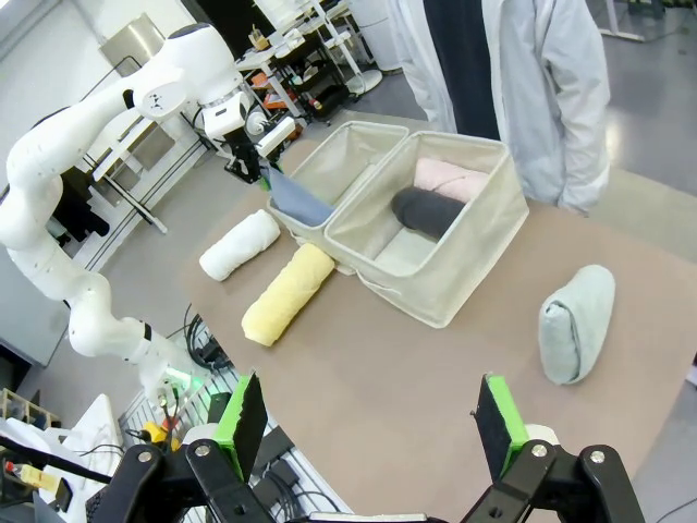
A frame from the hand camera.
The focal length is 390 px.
Operator: I'd like the distance from the camera to the spot at (390, 94).
Robot: About 295cm.
Operator: From the camera's point of view, is the spot at (579, 178) or the spot at (370, 53) farther away?
Robot: The spot at (370, 53).
Operator: What's the camera depth reading for the spot at (367, 498)?
Robot: About 51cm.
Operator: If I drew a straight line from the spot at (367, 498) to the spot at (390, 94), how long would it be?
Robot: About 302cm.
Operator: Guess how far the spot at (204, 17) is from the lens.
Robot: About 325cm.
Operator: need distance the spot at (579, 178) to the spot at (69, 65)
Robot: About 439cm.
Operator: I need to know if the spot at (69, 65) is closer than 200cm to the camera. (Y/N)
Robot: N.
Operator: camera to the spot at (93, 252) distance pls
Robot: About 375cm.
